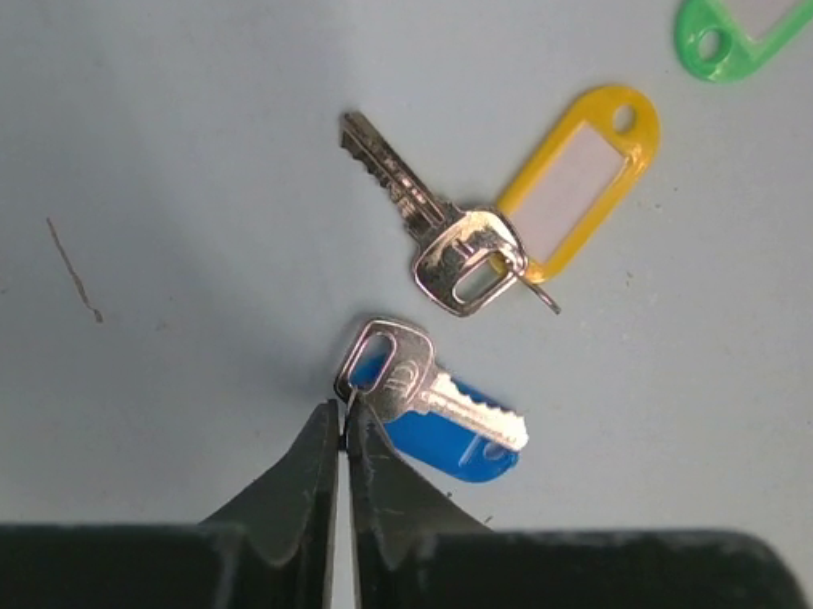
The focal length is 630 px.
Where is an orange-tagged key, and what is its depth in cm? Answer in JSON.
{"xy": [605, 140], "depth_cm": 14.0}
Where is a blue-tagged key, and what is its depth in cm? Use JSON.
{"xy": [433, 439], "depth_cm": 16.2}
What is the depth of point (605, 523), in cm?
17.9
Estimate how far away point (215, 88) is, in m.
0.131
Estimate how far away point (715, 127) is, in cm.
14.2
